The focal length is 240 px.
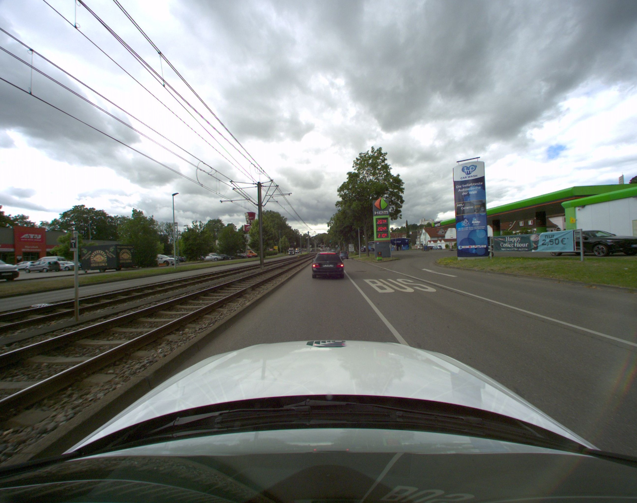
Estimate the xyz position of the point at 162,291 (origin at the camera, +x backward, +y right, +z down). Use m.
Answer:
(-9.40, -6.32, 1.60)

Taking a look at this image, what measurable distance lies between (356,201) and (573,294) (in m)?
29.6

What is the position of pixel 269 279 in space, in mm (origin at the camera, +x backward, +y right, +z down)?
(-12028, -2685, 1460)

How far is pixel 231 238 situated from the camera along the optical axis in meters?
58.1

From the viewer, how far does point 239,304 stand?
20.9 feet

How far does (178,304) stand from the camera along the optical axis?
6.82 meters

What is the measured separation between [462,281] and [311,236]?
6402 cm

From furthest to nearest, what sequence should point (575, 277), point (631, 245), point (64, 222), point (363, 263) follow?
point (64, 222) > point (363, 263) > point (631, 245) > point (575, 277)

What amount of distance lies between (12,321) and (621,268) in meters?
18.1

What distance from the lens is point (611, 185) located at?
66.2ft

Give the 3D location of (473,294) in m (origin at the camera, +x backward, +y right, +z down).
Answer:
(-7.72, 4.87, 1.41)

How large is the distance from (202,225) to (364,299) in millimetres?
43728

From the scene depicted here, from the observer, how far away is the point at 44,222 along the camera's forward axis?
246 feet

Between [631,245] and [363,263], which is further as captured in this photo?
[363,263]

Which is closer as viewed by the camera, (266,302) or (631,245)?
(266,302)

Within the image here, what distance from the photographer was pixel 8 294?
1166 cm

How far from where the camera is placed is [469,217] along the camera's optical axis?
719 inches

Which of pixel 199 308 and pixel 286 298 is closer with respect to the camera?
pixel 199 308

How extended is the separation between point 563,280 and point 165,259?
39.6 metres

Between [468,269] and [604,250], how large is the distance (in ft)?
25.5

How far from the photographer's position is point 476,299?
23.1 ft

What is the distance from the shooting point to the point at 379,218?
31190 millimetres

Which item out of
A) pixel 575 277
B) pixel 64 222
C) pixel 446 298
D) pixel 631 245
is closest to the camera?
pixel 446 298
